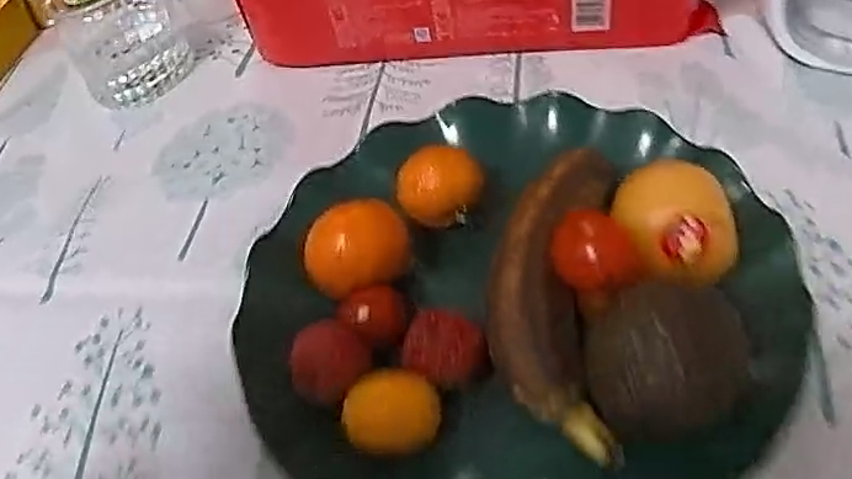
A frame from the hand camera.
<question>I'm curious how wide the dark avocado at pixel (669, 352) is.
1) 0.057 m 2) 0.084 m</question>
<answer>1</answer>
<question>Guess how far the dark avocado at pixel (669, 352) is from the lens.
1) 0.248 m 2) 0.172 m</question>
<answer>1</answer>
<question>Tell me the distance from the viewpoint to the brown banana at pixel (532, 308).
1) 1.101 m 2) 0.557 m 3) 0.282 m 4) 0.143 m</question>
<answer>3</answer>
